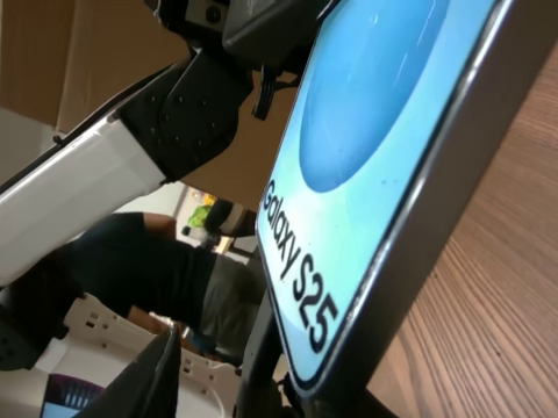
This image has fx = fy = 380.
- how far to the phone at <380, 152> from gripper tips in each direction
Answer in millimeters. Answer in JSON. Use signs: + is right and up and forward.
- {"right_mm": 20, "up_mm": 56, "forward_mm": -21}
